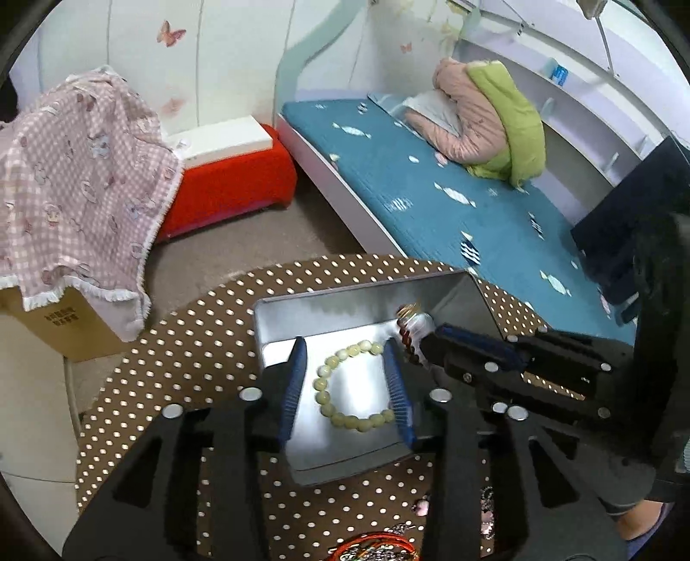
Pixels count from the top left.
Guess how far the round brown polka-dot table near <194, 345> is from the lens. Give it in centimetres. 16.9 cm.
Guess how far the silver metal tin near <345, 298> is from the lens. Give it in centimetres. 15.1 cm.
Guess how far the blue bed near <431, 186> is from the lens. Give it in centimetres. 87.4 cm.
Guess how far the red ottoman near <224, 190> is from the lens. Give it in centimetres. 94.8 cm.
